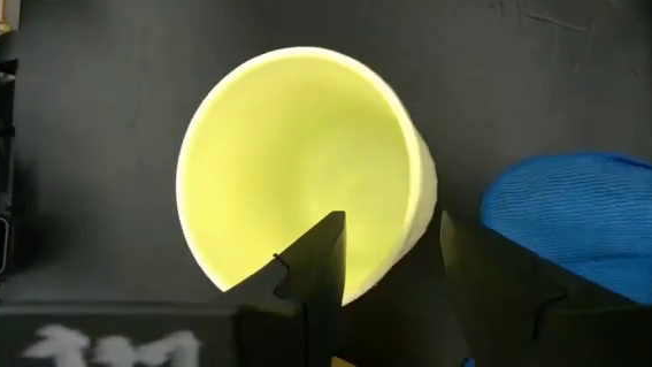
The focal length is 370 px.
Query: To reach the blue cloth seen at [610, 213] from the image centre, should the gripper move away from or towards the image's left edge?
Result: Away from.
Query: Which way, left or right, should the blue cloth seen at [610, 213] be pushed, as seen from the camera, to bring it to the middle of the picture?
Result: Left.
